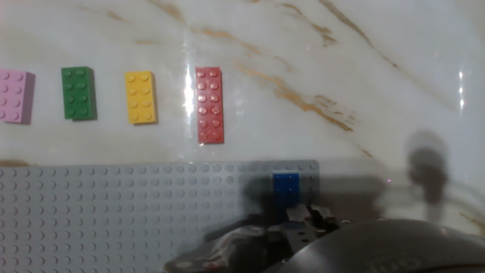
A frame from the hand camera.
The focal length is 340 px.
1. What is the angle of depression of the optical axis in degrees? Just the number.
88
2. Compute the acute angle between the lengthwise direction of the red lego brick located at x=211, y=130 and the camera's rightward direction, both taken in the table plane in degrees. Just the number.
88
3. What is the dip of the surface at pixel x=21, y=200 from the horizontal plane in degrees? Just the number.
2
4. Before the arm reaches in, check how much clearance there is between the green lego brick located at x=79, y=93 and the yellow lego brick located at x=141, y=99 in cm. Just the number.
2.0
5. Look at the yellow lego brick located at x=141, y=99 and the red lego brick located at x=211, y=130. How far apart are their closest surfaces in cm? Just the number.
2.5
